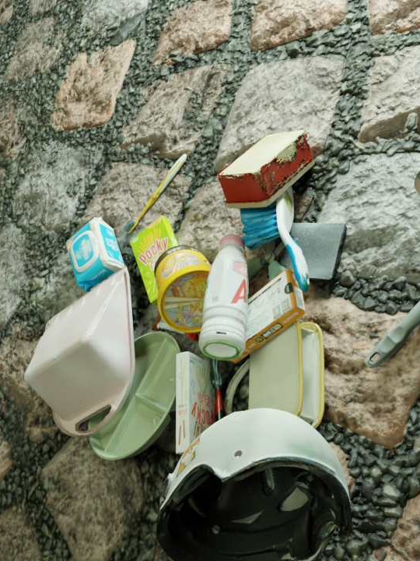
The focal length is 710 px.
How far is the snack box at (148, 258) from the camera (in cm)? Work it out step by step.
Edge pixels: (134, 236), (156, 303)
Real size: about 12.8 cm
Size in the image = sqrt((156 - 134)^2 + (303 - 236)^2) = 71 px
Depth = focal length * real size / size in the image = 710 * 12.8 / 71 = 128.0 cm
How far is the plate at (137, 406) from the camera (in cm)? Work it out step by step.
Edge pixels: (168, 333), (109, 460)
Real size: about 23.3 cm
Size in the image = sqrt((168 - 109)^2 + (460 - 333)^2) = 140 px
Depth = focal length * real size / size in the image = 710 * 23.3 / 140 = 118.2 cm
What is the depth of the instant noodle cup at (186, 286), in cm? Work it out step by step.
Edge pixels: (188, 246), (175, 330)
Real size: about 14.2 cm
Size in the image = sqrt((188 - 175)^2 + (330 - 246)^2) = 85 px
Depth = focal length * real size / size in the image = 710 * 14.2 / 85 = 118.6 cm
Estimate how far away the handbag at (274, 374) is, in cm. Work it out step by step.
Edge pixels: (313, 322), (313, 427)
Real size: about 15.6 cm
Size in the image = 427 - 322 = 105 px
Depth = focal length * real size / size in the image = 710 * 15.6 / 105 = 105.5 cm
